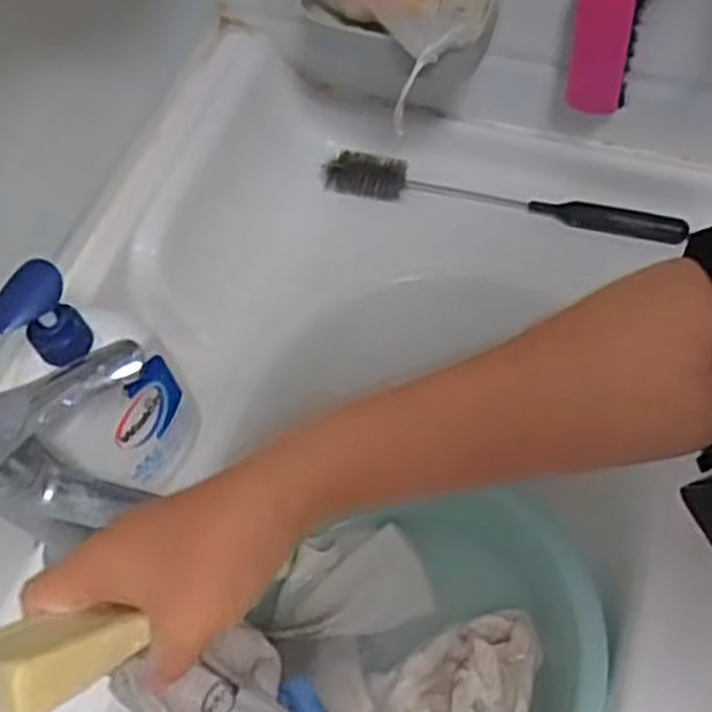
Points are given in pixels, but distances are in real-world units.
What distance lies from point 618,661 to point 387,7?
43.2 cm

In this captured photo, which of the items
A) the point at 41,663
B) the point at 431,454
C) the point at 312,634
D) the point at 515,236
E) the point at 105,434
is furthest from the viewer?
the point at 515,236

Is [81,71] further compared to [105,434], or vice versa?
[81,71]

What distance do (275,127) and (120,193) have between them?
0.144 meters

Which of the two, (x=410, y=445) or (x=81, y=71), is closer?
(x=410, y=445)

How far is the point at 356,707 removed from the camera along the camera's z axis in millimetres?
610

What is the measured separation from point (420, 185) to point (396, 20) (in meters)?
0.194

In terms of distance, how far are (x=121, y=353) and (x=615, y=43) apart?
0.392 meters

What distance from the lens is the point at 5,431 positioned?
1.535 feet

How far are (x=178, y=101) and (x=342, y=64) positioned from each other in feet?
0.431

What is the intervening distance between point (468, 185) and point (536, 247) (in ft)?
0.247

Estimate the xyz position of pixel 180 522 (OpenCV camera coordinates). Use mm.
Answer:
(-64, 61, 339)

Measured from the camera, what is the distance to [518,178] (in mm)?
719

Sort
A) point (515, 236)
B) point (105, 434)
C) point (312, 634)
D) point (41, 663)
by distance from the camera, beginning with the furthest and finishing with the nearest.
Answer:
1. point (515, 236)
2. point (312, 634)
3. point (105, 434)
4. point (41, 663)

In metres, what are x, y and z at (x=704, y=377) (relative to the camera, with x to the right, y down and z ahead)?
(0.130, 0.008, 0.328)

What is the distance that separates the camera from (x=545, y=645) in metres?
0.609

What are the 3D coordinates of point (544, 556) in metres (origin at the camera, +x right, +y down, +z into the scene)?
(0.132, 0.140, 0.622)

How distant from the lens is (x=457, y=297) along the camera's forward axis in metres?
0.703

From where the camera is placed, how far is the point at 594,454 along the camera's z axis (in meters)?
0.348

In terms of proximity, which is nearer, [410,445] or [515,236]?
[410,445]

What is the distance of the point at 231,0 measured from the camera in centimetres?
71.8

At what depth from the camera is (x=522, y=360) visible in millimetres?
342

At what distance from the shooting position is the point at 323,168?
29.20 inches
